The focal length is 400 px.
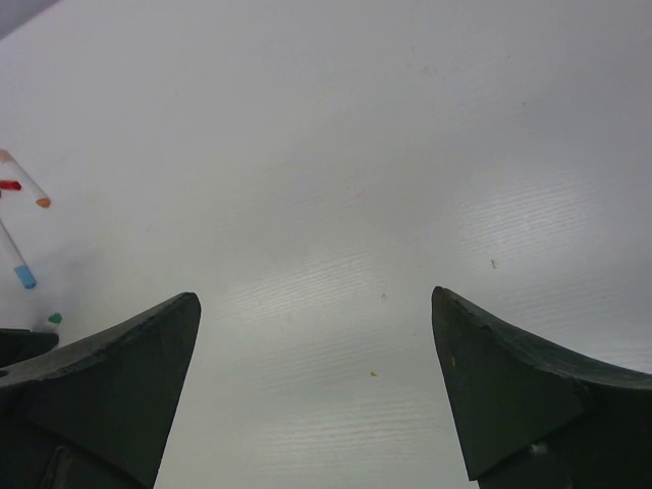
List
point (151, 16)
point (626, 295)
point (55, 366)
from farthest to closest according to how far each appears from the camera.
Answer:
1. point (151, 16)
2. point (626, 295)
3. point (55, 366)

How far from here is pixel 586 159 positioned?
0.291 m

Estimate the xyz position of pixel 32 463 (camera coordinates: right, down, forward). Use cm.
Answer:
(-5.0, 3.6, 6.7)

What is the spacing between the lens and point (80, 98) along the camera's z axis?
1.592 ft

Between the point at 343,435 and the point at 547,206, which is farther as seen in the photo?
the point at 343,435

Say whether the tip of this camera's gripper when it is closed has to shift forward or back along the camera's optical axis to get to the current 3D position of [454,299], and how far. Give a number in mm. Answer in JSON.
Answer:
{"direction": "back", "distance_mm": 22}

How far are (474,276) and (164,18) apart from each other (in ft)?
1.412

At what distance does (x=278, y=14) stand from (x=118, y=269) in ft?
1.039

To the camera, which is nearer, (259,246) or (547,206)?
(547,206)

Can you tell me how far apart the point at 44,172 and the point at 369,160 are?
0.418 metres

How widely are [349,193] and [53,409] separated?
0.300 m

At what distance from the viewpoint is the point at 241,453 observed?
36.9 cm

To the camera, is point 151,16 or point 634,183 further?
point 151,16

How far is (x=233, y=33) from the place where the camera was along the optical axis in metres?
0.412

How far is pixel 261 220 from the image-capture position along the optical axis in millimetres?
382

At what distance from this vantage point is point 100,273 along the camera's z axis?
45.0cm

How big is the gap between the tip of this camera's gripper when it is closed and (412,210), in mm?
204

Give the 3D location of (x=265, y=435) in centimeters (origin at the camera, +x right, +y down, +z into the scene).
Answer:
(-5.7, 17.0, 36.2)

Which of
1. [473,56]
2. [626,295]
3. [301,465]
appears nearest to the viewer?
[626,295]

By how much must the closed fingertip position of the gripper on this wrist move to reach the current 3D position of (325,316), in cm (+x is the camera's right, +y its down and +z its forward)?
(0.3, 4.1, 20.3)

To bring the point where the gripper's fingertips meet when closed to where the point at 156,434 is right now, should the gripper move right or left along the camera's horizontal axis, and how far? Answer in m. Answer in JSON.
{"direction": "left", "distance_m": 0.043}

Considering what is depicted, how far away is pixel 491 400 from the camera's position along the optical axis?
0.094 metres

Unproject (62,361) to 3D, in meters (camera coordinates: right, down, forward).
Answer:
(-0.056, 0.024, 0.083)

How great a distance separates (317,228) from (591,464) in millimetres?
307

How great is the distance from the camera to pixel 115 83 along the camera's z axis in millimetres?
466

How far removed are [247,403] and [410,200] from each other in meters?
0.236

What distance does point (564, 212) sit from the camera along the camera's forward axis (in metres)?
0.293
